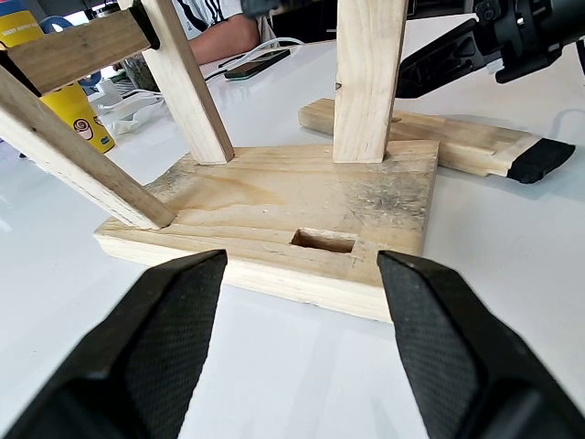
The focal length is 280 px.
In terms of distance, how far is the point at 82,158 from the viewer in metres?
0.16

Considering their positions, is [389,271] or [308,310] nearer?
[389,271]

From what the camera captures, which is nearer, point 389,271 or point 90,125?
point 389,271

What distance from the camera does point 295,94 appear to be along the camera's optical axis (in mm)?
423

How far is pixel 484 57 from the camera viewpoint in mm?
176

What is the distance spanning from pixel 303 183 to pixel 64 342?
0.19 meters

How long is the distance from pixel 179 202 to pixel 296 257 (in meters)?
0.12

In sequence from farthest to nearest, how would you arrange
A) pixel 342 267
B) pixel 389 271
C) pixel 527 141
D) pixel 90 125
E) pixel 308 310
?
pixel 90 125 → pixel 527 141 → pixel 308 310 → pixel 342 267 → pixel 389 271

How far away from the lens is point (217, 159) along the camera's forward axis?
0.809 ft

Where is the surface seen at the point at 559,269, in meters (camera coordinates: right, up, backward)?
(0.130, -0.015, -0.137)

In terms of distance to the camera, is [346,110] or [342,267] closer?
[342,267]

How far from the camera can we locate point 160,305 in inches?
2.38

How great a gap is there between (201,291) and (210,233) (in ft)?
0.35

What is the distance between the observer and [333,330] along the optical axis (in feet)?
0.47

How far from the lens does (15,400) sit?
15.5cm

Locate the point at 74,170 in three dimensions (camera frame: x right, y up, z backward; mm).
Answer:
(-127, 39, -157)

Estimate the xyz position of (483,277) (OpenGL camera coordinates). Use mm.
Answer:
(97, -20, -146)

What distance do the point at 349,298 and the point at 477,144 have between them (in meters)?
0.15

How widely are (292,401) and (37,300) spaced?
22.5 centimetres

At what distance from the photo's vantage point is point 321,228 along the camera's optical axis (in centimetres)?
15.1

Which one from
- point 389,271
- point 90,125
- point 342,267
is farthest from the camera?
point 90,125

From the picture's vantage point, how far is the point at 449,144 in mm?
201

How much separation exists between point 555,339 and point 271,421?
0.412ft
